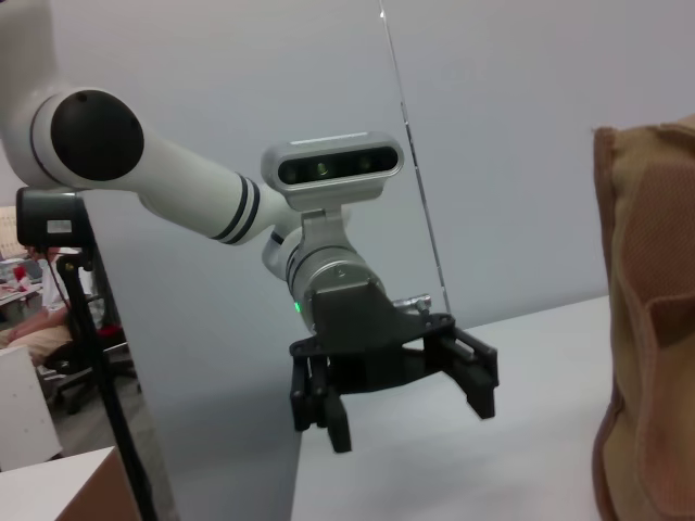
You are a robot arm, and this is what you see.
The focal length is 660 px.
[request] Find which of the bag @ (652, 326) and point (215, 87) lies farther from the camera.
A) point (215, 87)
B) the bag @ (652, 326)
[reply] A
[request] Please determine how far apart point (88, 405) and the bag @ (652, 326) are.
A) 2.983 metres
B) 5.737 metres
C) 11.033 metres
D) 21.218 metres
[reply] A
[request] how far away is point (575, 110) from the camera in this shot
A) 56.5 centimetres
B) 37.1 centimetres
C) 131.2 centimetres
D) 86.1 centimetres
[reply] D
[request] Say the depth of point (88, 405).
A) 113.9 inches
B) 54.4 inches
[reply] A
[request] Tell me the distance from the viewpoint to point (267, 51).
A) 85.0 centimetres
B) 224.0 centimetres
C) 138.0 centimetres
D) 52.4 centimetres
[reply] A
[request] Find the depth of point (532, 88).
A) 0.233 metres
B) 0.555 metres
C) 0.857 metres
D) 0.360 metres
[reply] C
